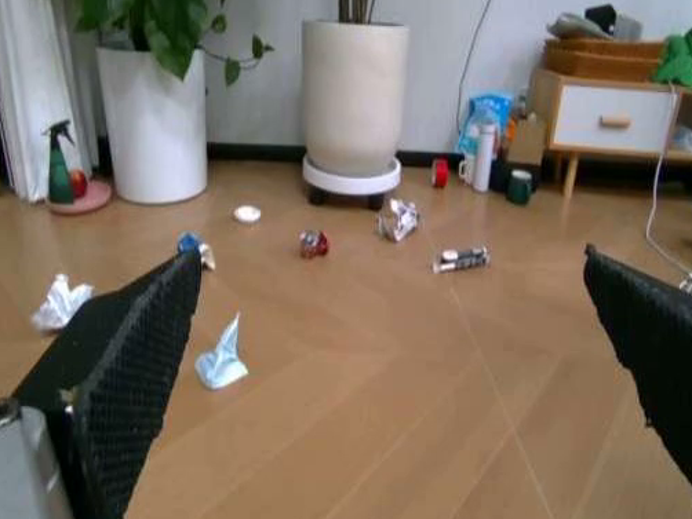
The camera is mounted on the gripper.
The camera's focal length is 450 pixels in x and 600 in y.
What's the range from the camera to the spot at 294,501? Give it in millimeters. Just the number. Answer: 718
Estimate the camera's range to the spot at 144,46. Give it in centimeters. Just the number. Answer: 158.8
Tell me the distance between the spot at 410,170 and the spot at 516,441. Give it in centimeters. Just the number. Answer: 138.7
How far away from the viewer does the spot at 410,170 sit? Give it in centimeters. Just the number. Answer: 210.2
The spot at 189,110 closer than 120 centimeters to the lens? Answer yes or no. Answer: No.
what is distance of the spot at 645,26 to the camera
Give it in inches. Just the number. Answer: 79.4
